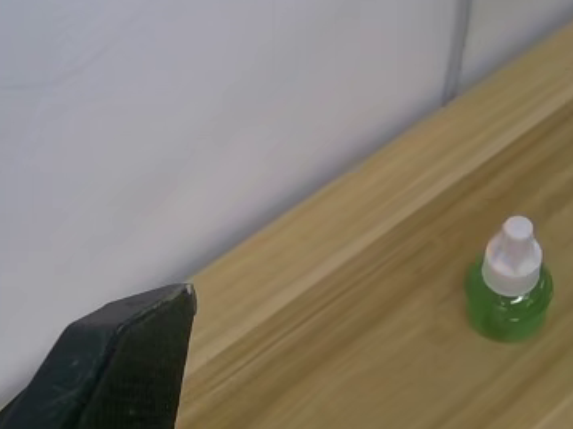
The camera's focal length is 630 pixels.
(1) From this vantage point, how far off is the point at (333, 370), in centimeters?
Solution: 34.2 cm
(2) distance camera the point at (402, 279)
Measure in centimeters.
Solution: 36.6 cm
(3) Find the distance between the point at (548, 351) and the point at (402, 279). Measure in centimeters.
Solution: 9.1 cm
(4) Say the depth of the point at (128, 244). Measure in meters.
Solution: 0.345 m
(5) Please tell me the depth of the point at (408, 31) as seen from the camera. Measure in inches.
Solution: 14.6 in
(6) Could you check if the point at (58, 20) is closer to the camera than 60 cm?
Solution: yes
